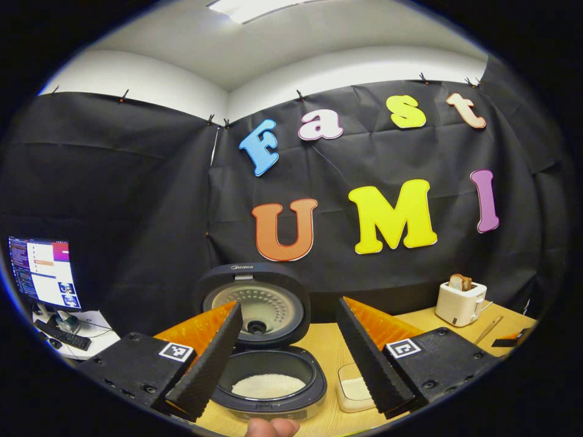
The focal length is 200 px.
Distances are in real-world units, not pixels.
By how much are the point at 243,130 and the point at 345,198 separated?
76.6 cm

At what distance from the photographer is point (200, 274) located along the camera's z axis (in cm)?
86.5

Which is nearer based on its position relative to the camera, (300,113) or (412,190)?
(412,190)

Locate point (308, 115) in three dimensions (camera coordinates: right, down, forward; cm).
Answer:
(8.6, -59.8, 85.6)

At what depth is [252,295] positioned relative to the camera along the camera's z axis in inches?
12.01

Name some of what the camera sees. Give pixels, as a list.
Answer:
- pot (268, 385)

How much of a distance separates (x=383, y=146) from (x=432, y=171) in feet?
0.770

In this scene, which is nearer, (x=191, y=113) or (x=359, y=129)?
(x=359, y=129)

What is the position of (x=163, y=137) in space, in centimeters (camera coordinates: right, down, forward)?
(-67.6, -48.8, 76.7)

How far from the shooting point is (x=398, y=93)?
2.096 feet

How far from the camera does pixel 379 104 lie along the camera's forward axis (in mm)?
686

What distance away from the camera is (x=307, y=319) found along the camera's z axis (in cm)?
32.8

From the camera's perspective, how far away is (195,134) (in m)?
0.949

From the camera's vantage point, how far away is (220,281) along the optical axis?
275 mm

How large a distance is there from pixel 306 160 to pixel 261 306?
2.383 feet

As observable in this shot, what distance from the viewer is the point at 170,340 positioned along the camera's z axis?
71 millimetres

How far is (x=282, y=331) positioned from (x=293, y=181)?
0.701 metres

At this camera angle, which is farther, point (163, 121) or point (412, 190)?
point (163, 121)
